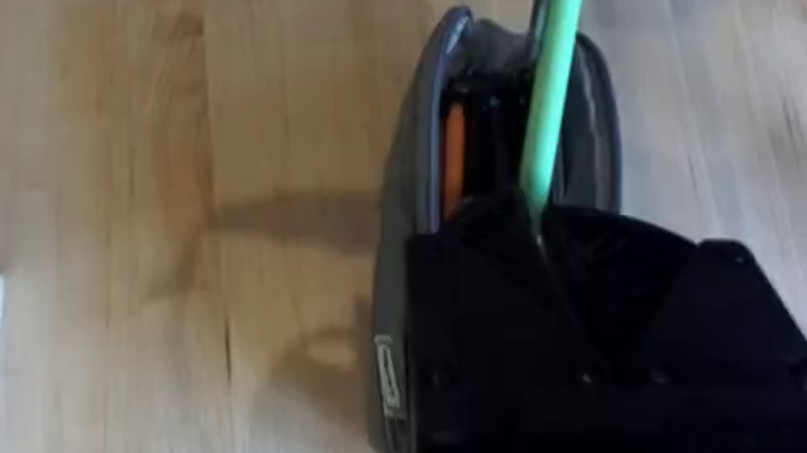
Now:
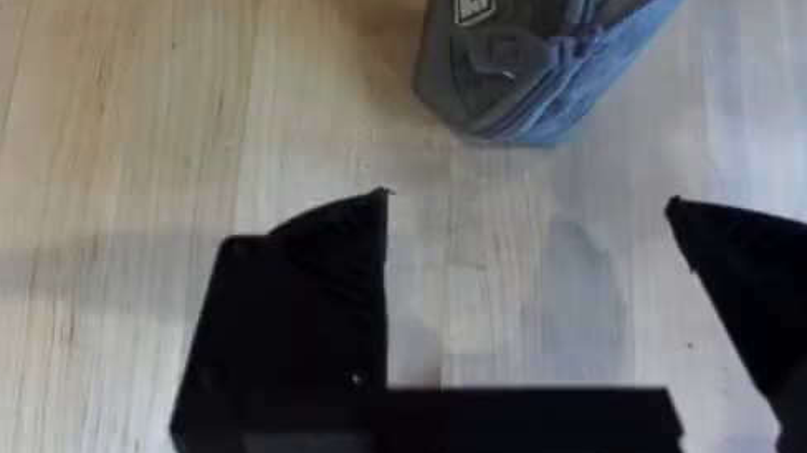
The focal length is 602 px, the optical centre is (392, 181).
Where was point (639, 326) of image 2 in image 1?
out of view
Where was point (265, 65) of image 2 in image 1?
[245, 443]
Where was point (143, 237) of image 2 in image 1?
out of view
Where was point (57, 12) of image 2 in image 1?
[85, 441]
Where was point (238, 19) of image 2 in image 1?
[217, 407]
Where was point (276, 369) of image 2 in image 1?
on the gripper
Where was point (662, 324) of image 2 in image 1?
out of view
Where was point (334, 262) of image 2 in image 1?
on the gripper
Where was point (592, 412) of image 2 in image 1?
on the gripper
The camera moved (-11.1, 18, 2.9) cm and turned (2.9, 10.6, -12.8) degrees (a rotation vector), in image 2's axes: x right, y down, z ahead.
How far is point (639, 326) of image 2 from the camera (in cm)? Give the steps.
In image 1: out of view, so can't triangulate
Estimated depth ~ 27.8 cm
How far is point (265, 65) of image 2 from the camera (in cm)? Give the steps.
In image 1: (245, 443)
Lens distortion: small
Corrected for the turn = (245, 443) rotated by (-2.9, -10.6, 12.8) degrees = (50, 445)
Shift in y = 445 - 65 = 380 px
Pixels from centre = 445 - 181 = 264 px
Depth = (focal length * move down - pixels from centre * move ahead) / shift = (602 * 18 - 264 * 2.9) / 380 = (10836 - 765.6) / 380 = 10070.4 / 380 = 26.5 cm
